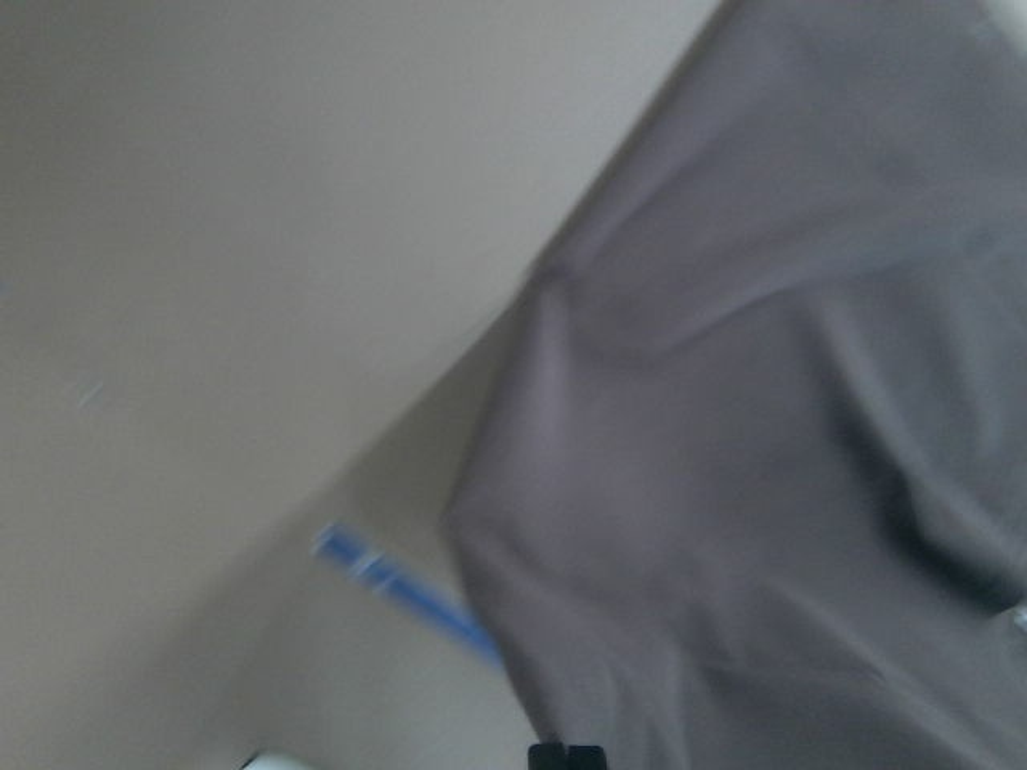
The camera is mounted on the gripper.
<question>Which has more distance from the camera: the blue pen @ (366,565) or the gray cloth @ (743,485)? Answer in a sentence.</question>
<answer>Of the pair the gray cloth @ (743,485) and the blue pen @ (366,565), the one farther out is the gray cloth.</answer>
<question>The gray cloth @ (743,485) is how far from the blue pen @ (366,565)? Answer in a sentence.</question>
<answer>The distance of the blue pen @ (366,565) from the gray cloth @ (743,485) is about 18.5 centimetres.</answer>
